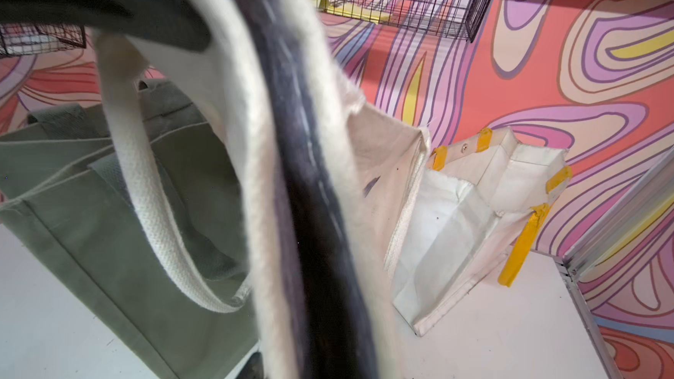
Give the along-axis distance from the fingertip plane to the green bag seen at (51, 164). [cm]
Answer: 15.4 cm
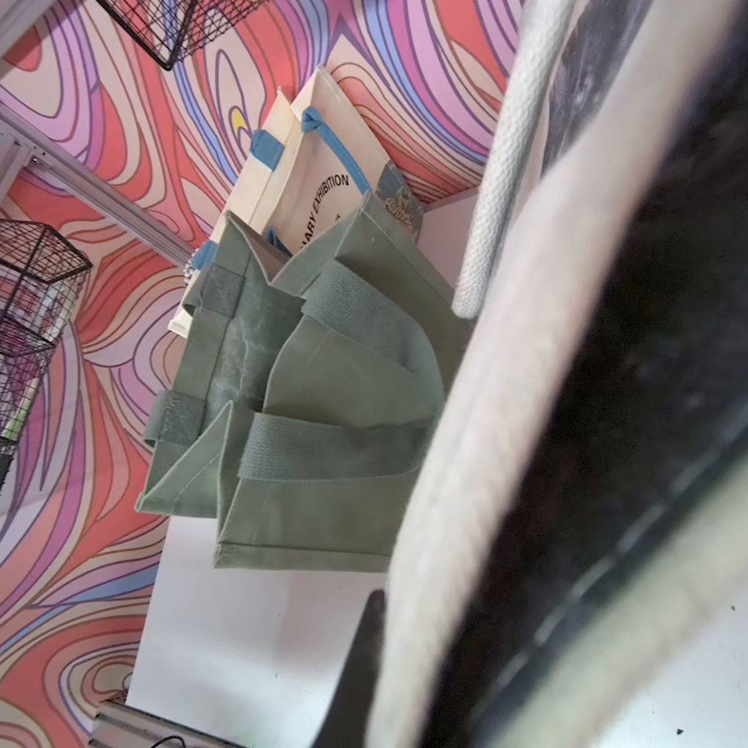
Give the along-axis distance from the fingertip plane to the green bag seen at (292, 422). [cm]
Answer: 17.4 cm
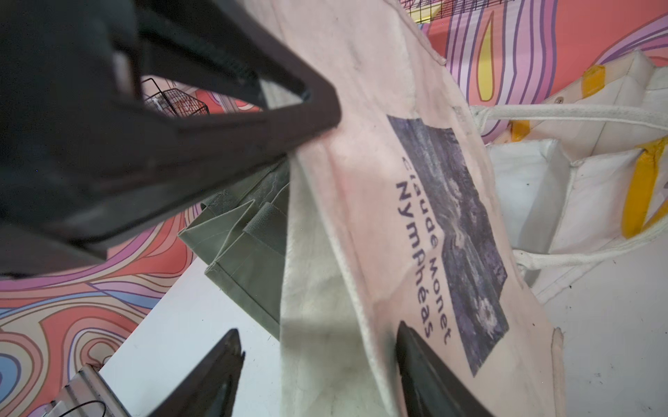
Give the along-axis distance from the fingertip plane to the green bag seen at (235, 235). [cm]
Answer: 16.5 cm
